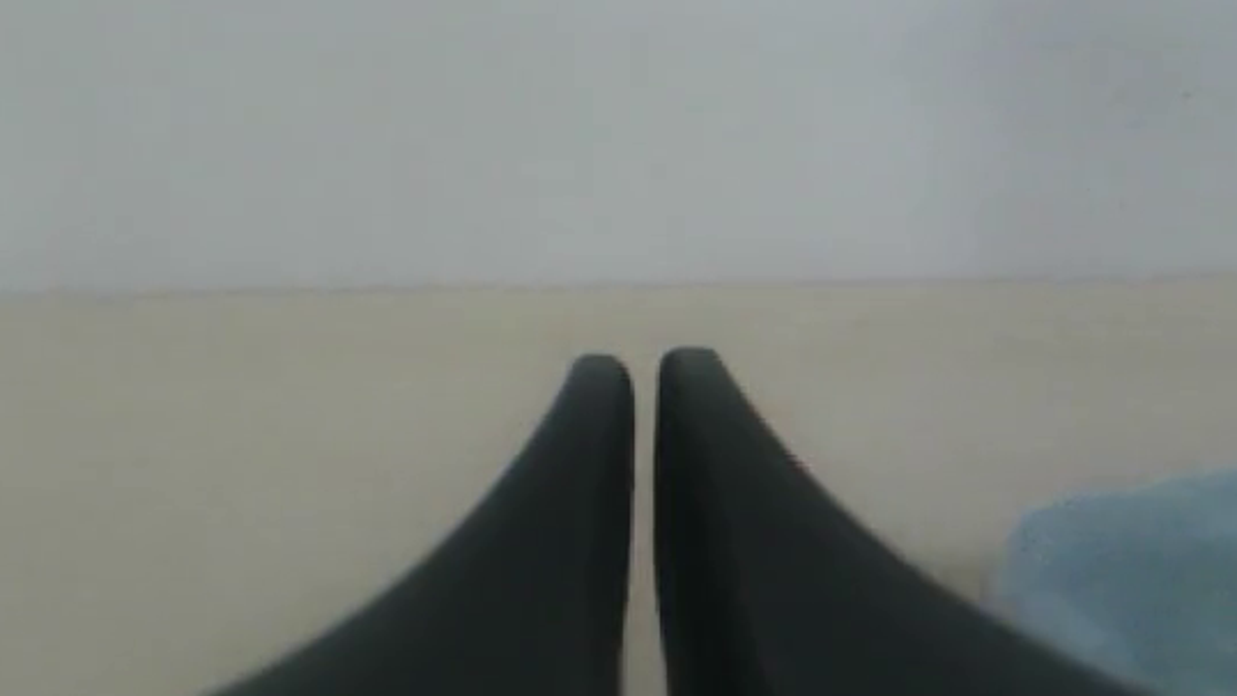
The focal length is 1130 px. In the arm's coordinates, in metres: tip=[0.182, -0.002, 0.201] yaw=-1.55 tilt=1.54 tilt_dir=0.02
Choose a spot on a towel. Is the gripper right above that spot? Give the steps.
Towel: at (1224, 602)
Where the gripper would land: below the picture
Error right in the picture ≈ 0.197 m
Error up in the picture ≈ 0.215 m
Picture right, in the arm's axes = (cos(yaw), sin(yaw)) = (cos(-1.55), sin(-1.55)) = (0.021, -1.000)
Picture up, in the arm's axes = (-sin(yaw), cos(yaw)) = (1.000, 0.021)
Move = error right · picture right + error up · picture up = 0.197 · (0.021, -1.000) + 0.215 · (1.000, 0.021) = (0.219, -0.192) m
New position = tip + move = (0.182, -0.002) + (0.219, -0.192) = (0.401, -0.194) m
Length of the move = √(0.219² + (-0.192)²) = 0.291 m
Lined up (within 0.02 m)? 0.291 ≥ 0.02, so no
